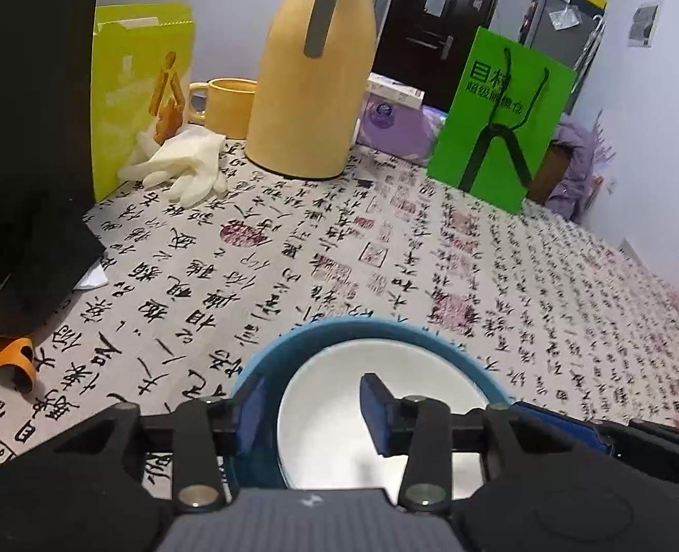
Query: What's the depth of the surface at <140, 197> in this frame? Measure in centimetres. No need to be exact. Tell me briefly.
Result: 36 centimetres, roughly.
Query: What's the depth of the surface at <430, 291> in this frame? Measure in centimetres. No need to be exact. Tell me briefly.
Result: 37 centimetres, roughly.
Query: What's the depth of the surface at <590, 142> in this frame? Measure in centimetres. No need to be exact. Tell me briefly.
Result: 109 centimetres, roughly.
